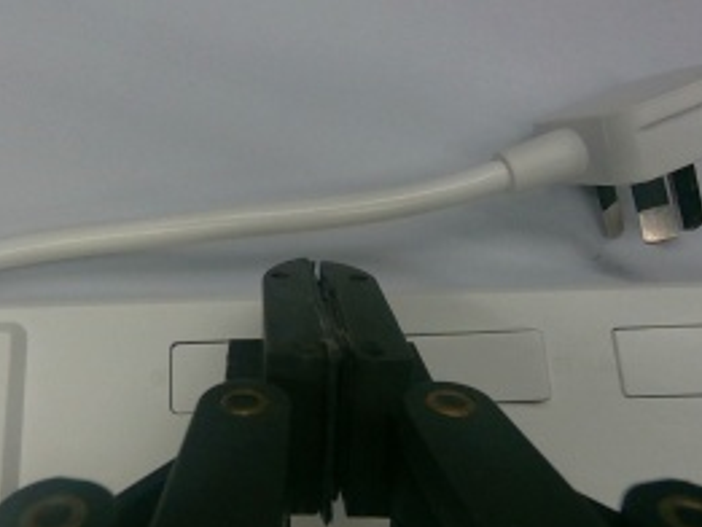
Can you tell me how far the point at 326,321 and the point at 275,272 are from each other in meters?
0.019

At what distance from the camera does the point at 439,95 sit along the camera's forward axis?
0.163 metres

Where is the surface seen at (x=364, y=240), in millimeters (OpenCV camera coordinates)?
(3, -6, 149)

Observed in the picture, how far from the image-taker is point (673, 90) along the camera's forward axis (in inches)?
5.02

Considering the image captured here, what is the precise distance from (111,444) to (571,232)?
12.1 centimetres

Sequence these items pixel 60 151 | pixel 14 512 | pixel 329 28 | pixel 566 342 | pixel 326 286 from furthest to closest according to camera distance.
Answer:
pixel 329 28
pixel 60 151
pixel 566 342
pixel 326 286
pixel 14 512

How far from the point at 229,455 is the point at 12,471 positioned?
66 millimetres

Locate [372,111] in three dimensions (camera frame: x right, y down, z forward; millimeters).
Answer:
(5, -40, 159)

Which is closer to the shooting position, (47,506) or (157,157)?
(47,506)

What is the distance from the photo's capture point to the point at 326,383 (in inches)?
3.05

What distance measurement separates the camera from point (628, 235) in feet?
0.523

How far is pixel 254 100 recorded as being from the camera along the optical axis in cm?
15.5

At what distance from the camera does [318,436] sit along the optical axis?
7.8cm

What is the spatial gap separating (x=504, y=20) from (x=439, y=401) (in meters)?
0.134

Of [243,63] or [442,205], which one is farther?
[243,63]

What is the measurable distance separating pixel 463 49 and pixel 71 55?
0.108 m

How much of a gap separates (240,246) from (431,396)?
83 mm

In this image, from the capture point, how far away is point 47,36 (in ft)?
0.496

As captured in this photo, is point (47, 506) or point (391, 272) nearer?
point (47, 506)

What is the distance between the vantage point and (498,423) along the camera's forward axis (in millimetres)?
69

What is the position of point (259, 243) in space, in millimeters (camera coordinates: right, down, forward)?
(-23, -5, 145)

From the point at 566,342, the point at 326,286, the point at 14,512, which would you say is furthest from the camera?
the point at 566,342

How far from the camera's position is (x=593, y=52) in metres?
0.173
